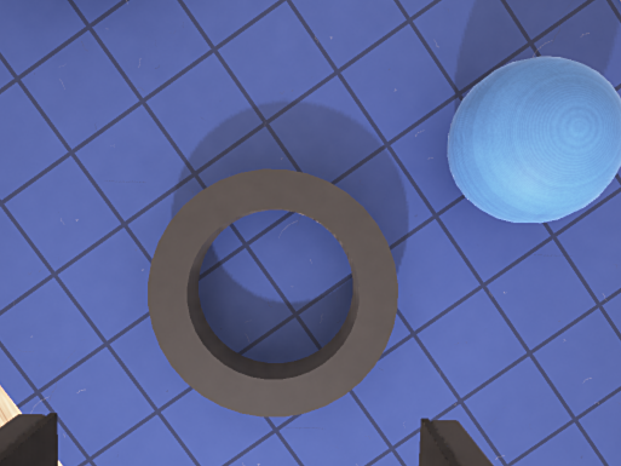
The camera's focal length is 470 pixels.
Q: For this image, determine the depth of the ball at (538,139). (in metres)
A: The ball at (538,139) sits about 0.166 m away.
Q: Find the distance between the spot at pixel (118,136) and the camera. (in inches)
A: Depth: 8.8 in.
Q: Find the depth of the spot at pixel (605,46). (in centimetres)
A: That's 23.0 cm.
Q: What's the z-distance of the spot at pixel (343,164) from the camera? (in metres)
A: 0.228 m or so.
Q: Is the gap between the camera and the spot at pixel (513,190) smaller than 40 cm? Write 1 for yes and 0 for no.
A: 1
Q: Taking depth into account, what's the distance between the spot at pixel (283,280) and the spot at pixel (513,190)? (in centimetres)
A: It comes to 11.1 cm.
